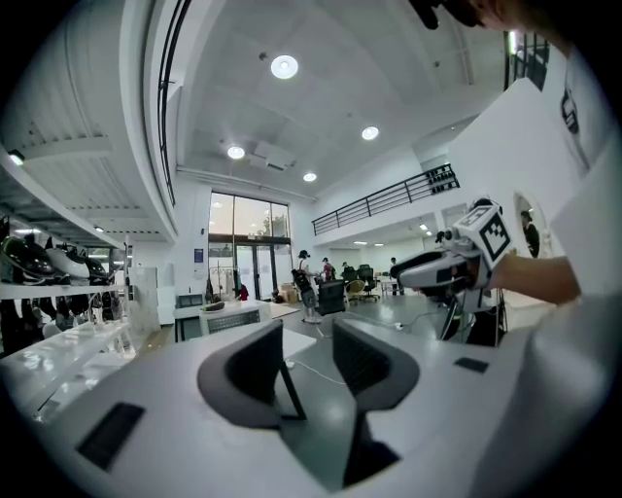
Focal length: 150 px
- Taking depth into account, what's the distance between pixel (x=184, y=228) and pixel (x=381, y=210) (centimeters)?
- That's roughly 661.6 centimeters.
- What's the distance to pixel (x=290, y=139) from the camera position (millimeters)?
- Roughly 4297 millimeters from the viewpoint.
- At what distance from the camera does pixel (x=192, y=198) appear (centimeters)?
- Around 404.9 centimeters.
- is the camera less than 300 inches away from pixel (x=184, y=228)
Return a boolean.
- true
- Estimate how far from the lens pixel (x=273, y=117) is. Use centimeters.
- Pixel (x=273, y=117) sits about 339.8 centimeters away.
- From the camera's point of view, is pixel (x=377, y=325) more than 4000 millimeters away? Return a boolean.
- false
